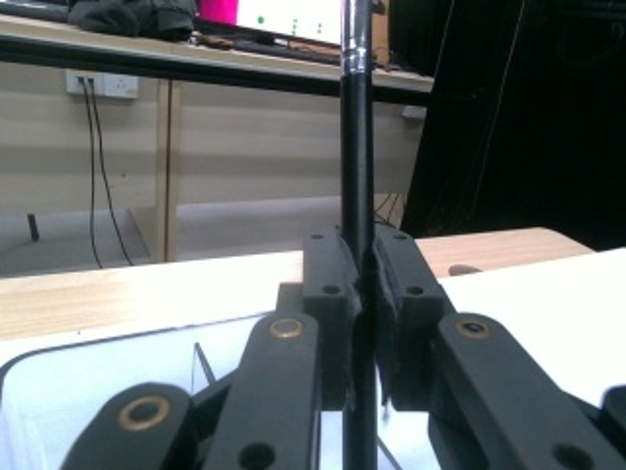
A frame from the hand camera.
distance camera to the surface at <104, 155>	49in
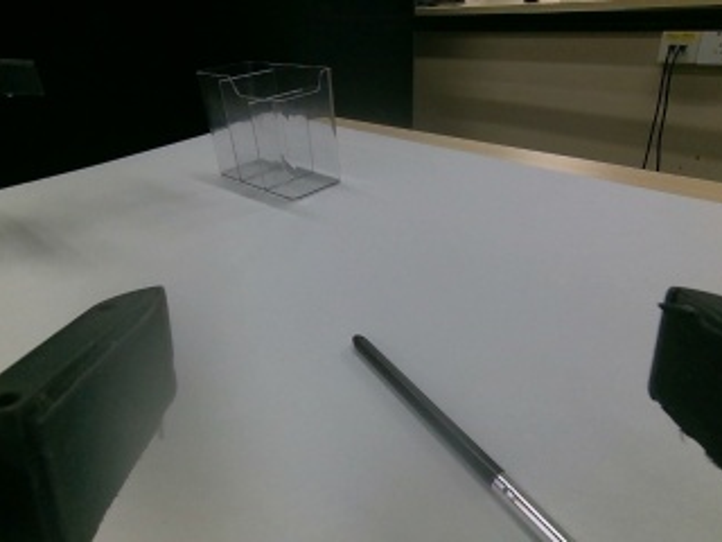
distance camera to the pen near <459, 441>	7in
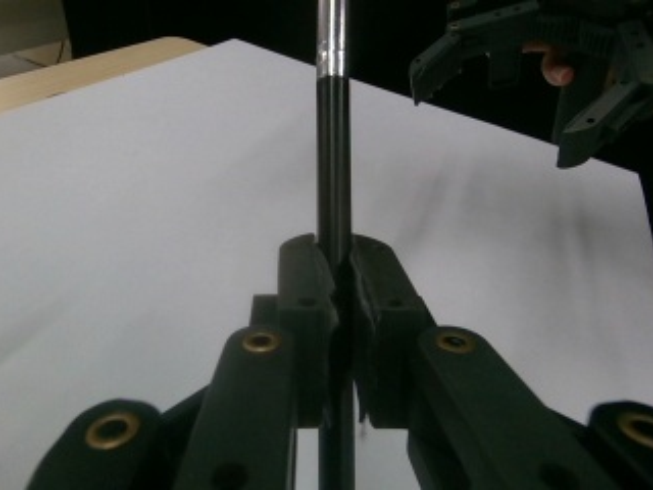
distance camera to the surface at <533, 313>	11in
